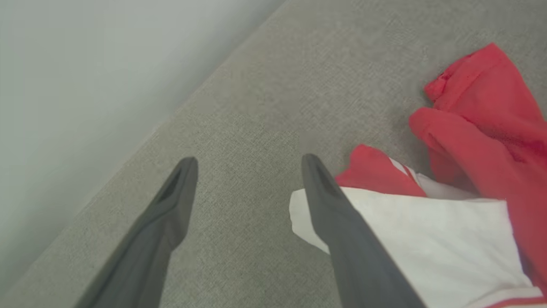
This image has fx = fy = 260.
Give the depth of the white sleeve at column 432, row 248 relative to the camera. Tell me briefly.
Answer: 15.2 cm or so.
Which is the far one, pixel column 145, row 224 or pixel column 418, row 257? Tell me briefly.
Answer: Pixel column 418, row 257, I'd say.
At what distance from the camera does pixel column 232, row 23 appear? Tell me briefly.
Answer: The depth is 41.1 cm.
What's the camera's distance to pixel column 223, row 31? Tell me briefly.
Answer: Approximately 40.9 cm.
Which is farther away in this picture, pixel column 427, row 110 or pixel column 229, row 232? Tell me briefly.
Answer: Pixel column 229, row 232 sits farther back.
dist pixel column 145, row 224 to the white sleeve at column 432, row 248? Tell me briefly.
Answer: The distance is about 15.3 cm.
